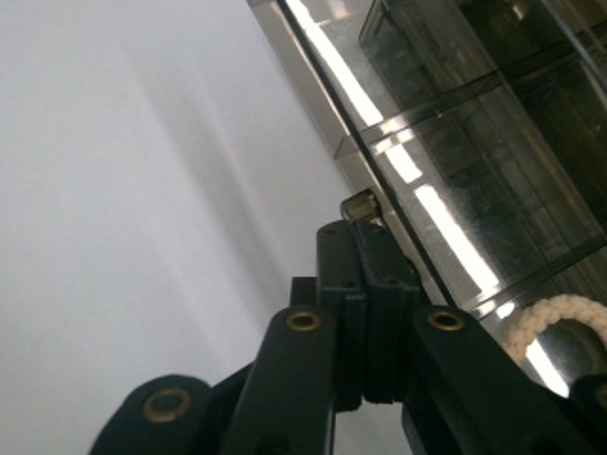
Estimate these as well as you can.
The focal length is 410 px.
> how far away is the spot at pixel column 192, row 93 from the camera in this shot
Approximately 9 inches
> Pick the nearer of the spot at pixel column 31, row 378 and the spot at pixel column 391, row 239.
The spot at pixel column 391, row 239
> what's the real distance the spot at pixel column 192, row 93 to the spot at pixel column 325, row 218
Approximately 4 inches
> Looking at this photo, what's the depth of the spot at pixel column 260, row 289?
Approximately 8 inches
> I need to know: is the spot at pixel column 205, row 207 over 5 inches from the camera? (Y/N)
Y
